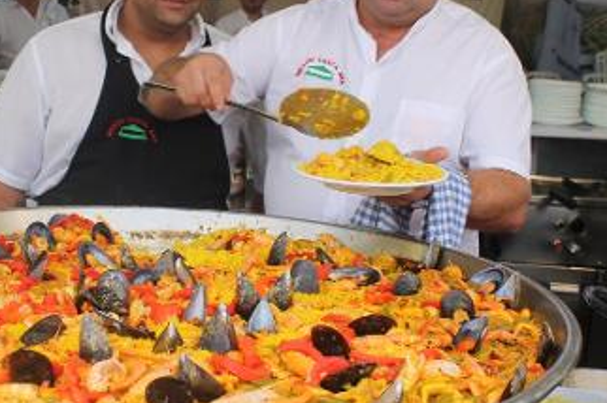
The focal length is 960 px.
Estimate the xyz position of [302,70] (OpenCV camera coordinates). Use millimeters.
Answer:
(-4, -405, 2961)

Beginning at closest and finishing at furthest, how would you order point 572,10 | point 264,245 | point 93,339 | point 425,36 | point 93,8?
point 93,339, point 264,245, point 425,36, point 572,10, point 93,8

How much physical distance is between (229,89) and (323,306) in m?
0.87

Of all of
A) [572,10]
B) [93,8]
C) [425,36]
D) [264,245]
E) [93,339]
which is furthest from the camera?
[93,8]

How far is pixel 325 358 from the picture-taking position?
61.3 inches

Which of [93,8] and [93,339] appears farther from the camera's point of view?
[93,8]

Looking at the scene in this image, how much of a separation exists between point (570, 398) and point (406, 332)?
0.58 m

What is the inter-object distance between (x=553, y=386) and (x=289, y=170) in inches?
68.2

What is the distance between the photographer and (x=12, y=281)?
1.90m

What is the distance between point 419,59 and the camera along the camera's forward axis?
286 cm

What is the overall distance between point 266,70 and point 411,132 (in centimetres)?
52

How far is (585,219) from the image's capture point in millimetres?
5502

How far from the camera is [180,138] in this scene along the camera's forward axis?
2.98m

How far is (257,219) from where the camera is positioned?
2.37 m

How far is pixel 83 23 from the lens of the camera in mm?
3043

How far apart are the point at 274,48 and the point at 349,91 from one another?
0.29 m

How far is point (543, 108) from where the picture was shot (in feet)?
19.3

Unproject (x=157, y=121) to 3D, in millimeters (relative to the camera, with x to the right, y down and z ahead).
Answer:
(-455, -249, 2957)

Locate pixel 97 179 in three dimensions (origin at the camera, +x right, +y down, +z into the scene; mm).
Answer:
(-641, -67, 2939)

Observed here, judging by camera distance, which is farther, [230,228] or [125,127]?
[125,127]

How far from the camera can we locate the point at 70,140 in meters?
2.95

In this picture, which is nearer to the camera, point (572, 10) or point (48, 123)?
point (48, 123)

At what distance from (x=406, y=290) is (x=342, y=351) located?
1.18 feet
